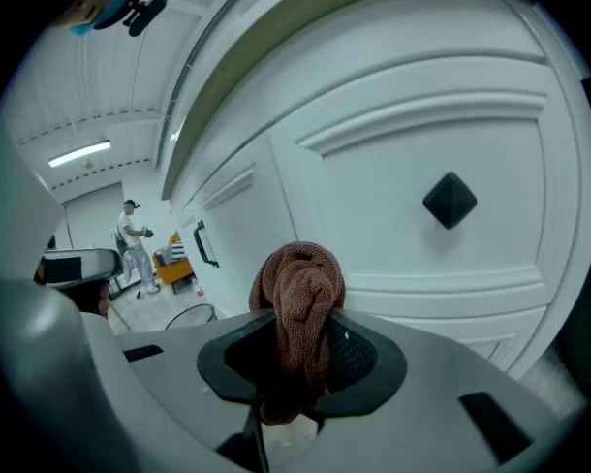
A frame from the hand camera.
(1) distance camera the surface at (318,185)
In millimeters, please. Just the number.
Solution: 130
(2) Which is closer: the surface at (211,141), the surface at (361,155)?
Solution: surface at (361,155)
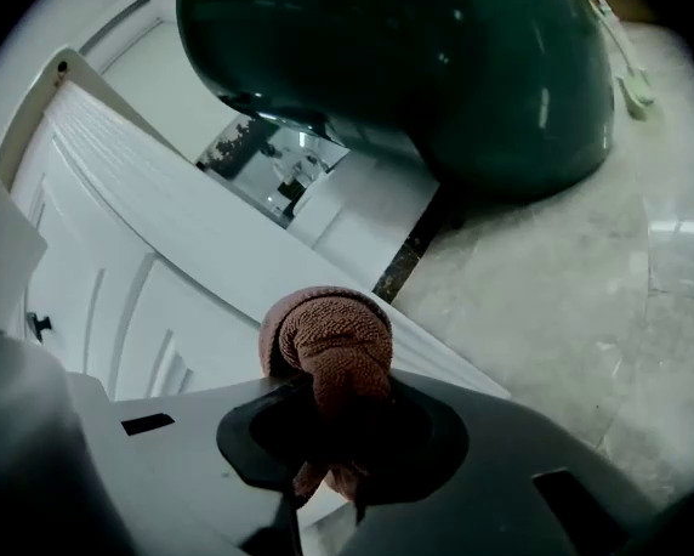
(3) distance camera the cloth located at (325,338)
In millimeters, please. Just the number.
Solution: 81
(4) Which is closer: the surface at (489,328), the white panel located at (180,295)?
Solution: white panel located at (180,295)
